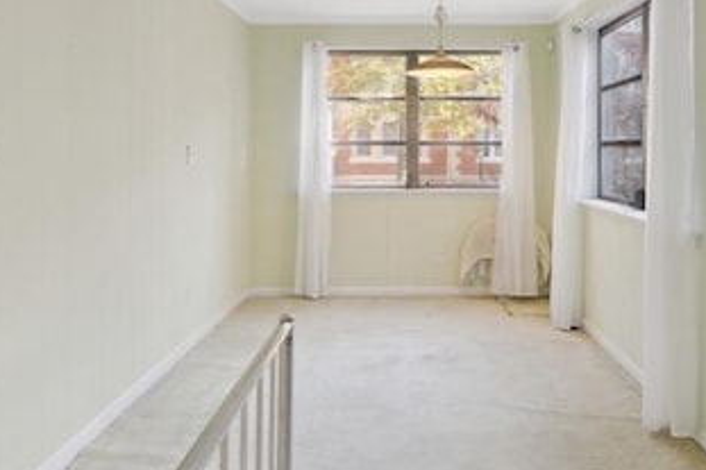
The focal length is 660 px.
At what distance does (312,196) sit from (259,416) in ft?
13.7

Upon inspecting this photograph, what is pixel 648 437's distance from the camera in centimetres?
314

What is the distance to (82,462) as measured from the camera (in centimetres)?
308

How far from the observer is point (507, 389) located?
3779 mm

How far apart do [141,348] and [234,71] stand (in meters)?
2.63

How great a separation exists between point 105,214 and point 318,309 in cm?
266

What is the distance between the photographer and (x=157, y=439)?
10.8ft

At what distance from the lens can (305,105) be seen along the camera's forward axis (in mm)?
5915

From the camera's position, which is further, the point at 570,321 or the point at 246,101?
the point at 246,101

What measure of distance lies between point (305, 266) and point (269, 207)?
65cm

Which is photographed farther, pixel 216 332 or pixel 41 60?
pixel 216 332

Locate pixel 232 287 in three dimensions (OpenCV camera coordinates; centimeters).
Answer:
(-97, 40, 573)

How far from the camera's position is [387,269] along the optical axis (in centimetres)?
622

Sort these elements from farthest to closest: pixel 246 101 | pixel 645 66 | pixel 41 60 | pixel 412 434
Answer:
pixel 246 101 > pixel 645 66 > pixel 412 434 > pixel 41 60

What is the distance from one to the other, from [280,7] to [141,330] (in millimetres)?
2962

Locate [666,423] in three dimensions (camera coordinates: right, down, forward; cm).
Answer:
(151, 89, 317)

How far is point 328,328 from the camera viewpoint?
5.15m

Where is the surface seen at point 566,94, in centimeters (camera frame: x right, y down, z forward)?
(162, -107, 479)

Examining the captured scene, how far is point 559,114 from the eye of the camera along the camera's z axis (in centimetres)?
511

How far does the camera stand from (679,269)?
3033 millimetres

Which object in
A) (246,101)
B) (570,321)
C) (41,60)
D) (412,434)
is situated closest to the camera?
(41,60)

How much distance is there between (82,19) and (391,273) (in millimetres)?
3816

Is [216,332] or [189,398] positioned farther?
[216,332]
